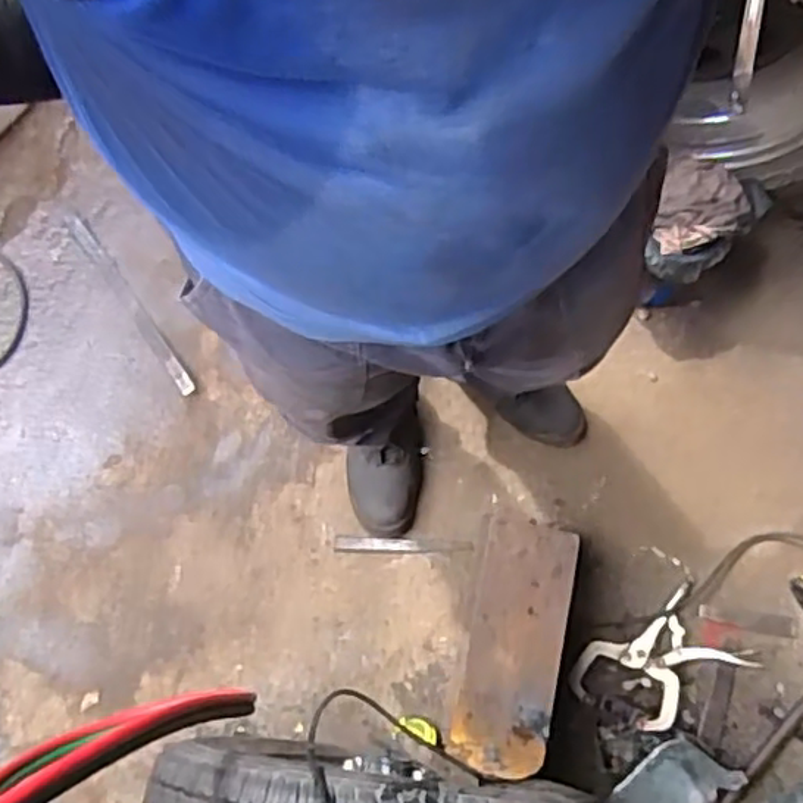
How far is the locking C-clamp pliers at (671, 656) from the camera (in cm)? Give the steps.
Edge pixels: (570, 673), (690, 590)
True size parallel to the image plane ≈ 22.8 cm
Size in pixels = √((690 - 570)² + (673 - 590)²) = 146 px
Focal length ≈ 850 px
Distance = focal length · true size / size in pixels = 850 · 22.8 / 146 = 132.7 cm
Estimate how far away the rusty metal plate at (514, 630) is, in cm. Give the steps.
Edge pixels: (534, 521), (490, 775)
True size parallel to the image plane ≈ 33.9 cm
Size in pixels = √((534 - 490)² + (775 - 521)²) = 258 px
Distance = focal length · true size / size in pixels = 850 · 33.9 / 258 = 111.7 cm
